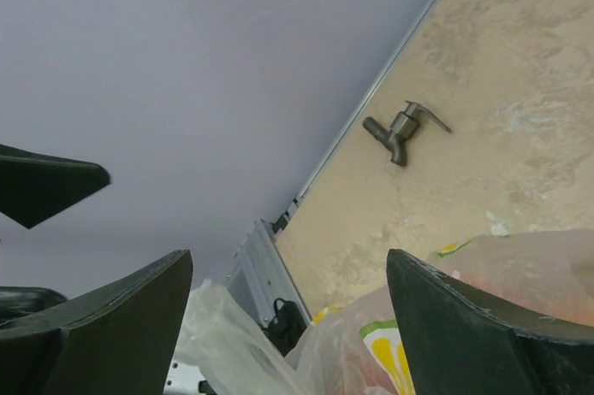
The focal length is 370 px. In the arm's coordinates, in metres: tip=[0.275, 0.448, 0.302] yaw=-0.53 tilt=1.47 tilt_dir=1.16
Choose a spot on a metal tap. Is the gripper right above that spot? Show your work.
Metal tap: at (392, 138)
Where the gripper would land: (561, 350)
Error right in the picture: about -0.088 m
Error up in the picture: about 0.273 m
Picture right, in the arm's axes = (cos(yaw), sin(yaw)) = (cos(-0.53), sin(-0.53)) = (0.863, -0.506)
Picture up, in the arm's axes = (-sin(yaw), cos(yaw)) = (0.506, 0.863)
Move = error right * picture right + error up * picture up = -0.088 * (0.863, -0.506) + 0.273 * (0.506, 0.863) = (0.062, 0.280) m
New position = tip + move = (0.275, 0.448) + (0.062, 0.280) = (0.337, 0.728) m
Distance to move = sqrt(0.062^2 + 0.280^2) = 0.287 m
Lined up (within 0.02 m)? 0.287 >= 0.02, so no
